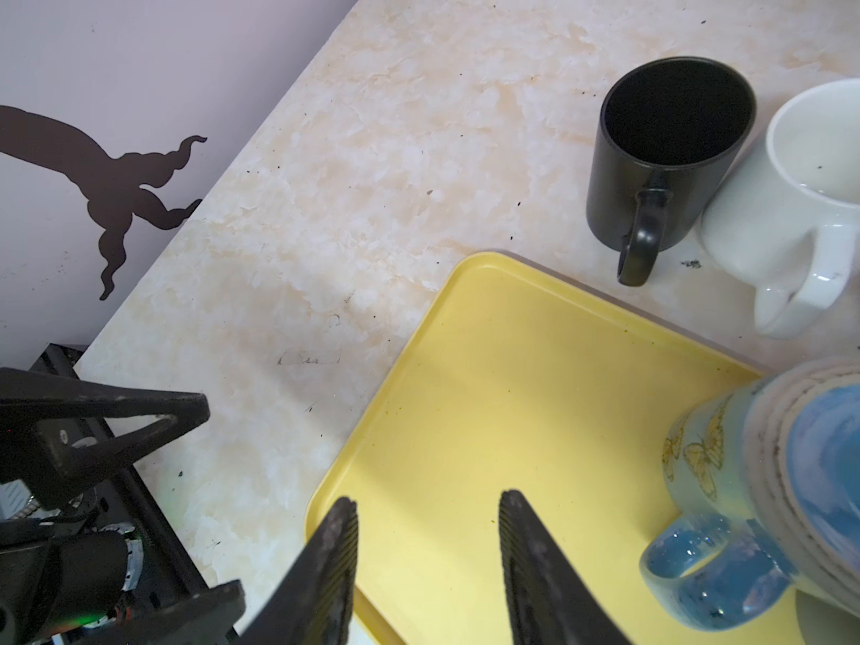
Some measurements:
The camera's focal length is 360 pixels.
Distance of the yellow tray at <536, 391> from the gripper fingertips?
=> 19.8 cm
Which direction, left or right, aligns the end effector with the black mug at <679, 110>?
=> right
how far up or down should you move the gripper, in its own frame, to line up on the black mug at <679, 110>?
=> 8.8 cm up
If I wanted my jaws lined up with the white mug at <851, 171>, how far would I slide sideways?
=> 29.4 cm right
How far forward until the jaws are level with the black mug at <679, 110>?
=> 21.0 cm
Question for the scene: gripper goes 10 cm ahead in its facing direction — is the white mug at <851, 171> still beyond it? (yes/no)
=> yes
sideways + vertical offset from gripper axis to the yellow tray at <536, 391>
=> 8.6 cm right and 8.9 cm down
